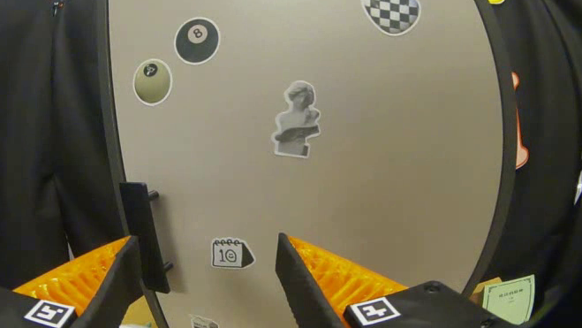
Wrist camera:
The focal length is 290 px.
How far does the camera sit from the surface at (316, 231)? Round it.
about 24 centimetres

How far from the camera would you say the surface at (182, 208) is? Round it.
about 26 centimetres

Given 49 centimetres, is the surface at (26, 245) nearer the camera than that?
no

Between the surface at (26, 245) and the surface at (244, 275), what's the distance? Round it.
about 132 centimetres

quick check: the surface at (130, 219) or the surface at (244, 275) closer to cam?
the surface at (130, 219)

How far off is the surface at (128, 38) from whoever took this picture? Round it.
about 23 centimetres

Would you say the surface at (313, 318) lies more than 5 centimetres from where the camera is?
yes

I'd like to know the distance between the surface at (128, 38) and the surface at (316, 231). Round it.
about 29 centimetres

